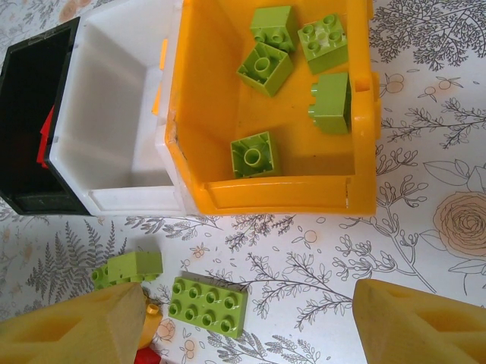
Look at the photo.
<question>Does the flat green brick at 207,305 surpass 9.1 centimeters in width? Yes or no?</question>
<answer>no</answer>
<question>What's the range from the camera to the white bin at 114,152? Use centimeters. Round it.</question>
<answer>approx. 29 centimeters</answer>
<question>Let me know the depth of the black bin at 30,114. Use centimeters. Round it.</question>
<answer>approx. 33 centimeters</answer>
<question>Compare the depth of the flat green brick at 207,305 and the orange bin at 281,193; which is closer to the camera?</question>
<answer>the orange bin</answer>
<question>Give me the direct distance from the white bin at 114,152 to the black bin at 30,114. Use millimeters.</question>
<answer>approx. 131 millimeters</answer>
